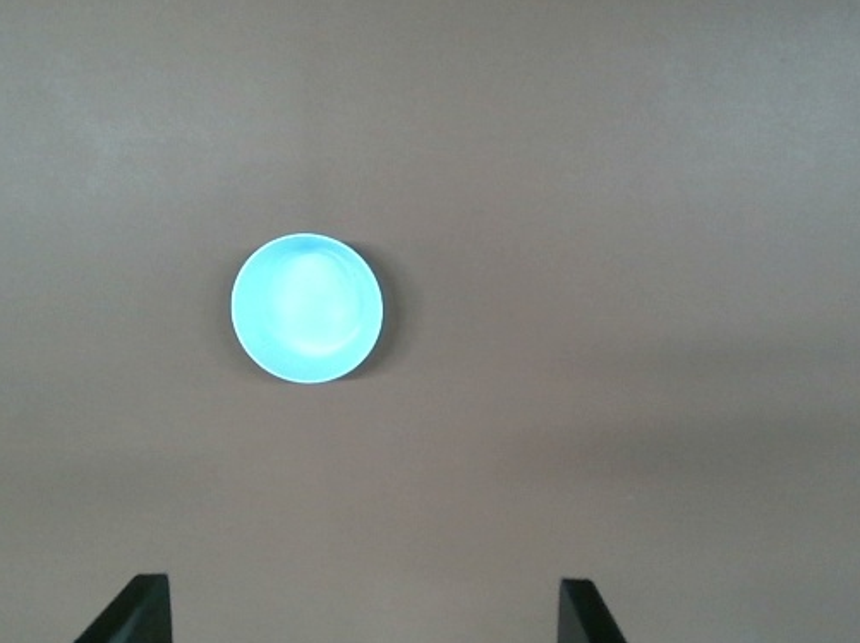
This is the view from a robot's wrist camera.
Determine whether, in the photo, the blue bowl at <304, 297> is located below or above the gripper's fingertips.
Above.
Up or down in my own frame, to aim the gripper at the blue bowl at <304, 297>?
Up.
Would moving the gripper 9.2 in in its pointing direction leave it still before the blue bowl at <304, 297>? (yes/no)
Yes.
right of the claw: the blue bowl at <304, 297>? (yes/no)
No.
